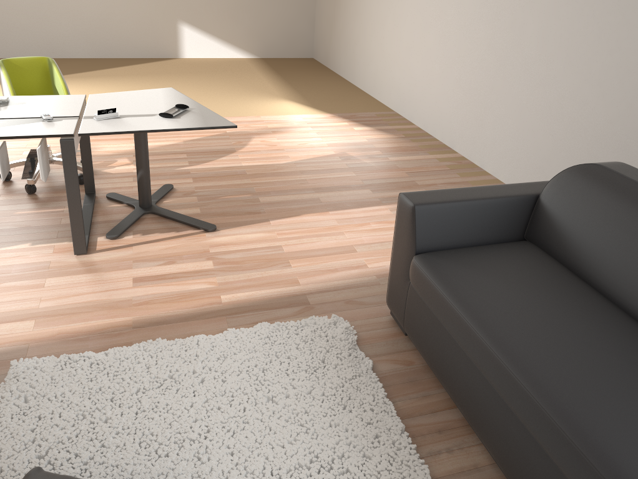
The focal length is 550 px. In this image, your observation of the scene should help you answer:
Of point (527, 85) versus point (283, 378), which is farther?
point (527, 85)

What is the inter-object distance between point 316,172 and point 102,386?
2.50 meters

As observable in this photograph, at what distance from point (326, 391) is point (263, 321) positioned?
51 cm

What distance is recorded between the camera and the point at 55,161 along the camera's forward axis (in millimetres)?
3814

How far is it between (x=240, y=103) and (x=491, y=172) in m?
2.88

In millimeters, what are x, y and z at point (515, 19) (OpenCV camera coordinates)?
(1457, -1621, 3906)

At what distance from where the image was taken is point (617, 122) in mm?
3193

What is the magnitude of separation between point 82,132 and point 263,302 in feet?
4.11

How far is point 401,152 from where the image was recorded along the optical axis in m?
4.81

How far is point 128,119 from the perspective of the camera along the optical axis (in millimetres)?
2968

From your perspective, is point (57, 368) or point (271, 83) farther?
point (271, 83)

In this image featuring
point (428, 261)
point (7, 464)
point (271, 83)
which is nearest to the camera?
point (7, 464)

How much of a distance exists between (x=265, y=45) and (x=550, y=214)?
6.88 meters

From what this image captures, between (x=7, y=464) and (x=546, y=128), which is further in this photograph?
(x=546, y=128)

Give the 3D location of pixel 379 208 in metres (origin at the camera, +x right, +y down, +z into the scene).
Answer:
(0.41, -0.21, 3.77)

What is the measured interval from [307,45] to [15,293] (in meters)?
6.84

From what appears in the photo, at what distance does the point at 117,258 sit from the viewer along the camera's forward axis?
3024 mm

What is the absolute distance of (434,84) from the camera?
16.8ft

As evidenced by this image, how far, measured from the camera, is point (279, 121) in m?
5.43

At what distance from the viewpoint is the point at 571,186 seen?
233 cm

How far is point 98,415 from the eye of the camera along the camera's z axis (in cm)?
205

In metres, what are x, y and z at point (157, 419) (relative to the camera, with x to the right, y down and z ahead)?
(-0.58, 0.64, 2.05)

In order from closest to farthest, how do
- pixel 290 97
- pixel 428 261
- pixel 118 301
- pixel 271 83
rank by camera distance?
pixel 428 261
pixel 118 301
pixel 290 97
pixel 271 83
